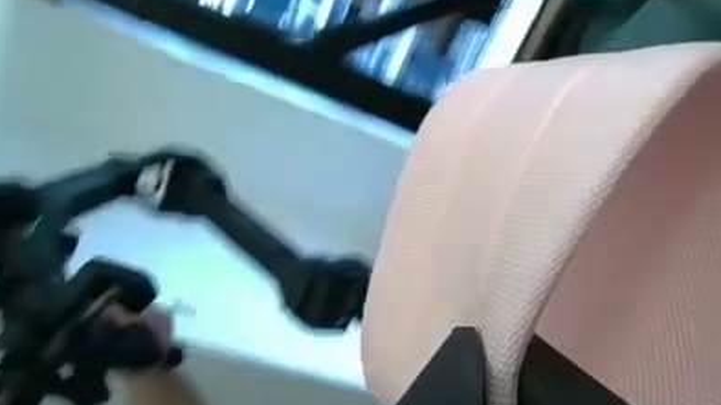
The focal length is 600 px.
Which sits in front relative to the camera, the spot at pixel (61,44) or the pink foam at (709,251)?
the pink foam at (709,251)
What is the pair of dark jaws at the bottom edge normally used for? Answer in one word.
Gripping
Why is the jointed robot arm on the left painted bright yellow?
The arm on the left is black, not yellow.
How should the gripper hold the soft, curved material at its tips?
Pinch the edge gently but securely
